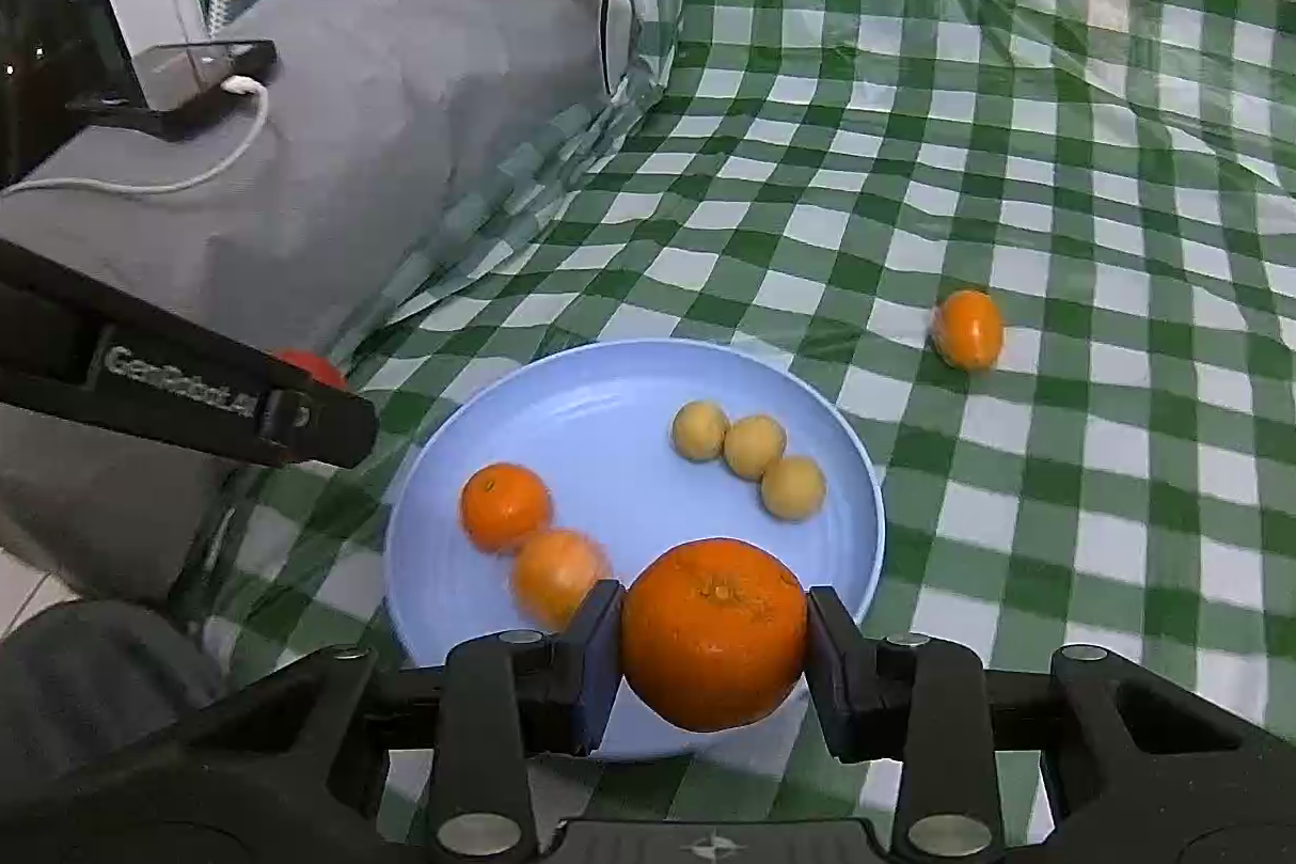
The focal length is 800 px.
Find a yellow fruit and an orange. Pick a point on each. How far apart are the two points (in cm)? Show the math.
Yellow fruit: pixel (755, 439), depth ≈ 33.4 cm
Orange: pixel (713, 623), depth ≈ 12.4 cm
Gap across the image ≈ 2.8 cm
Depth gap = 33.4 − 12.4 = 21.0 cm
Total distance = √(gap across the image² + depth gap²) = √(2.8² + 21.0²) = 21.2 cm
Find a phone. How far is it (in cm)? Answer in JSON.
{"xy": [168, 97], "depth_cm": 30.8}
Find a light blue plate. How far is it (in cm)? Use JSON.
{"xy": [583, 415], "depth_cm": 36.9}
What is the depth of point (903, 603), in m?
0.301
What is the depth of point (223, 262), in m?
0.316
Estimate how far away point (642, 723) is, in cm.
26.9
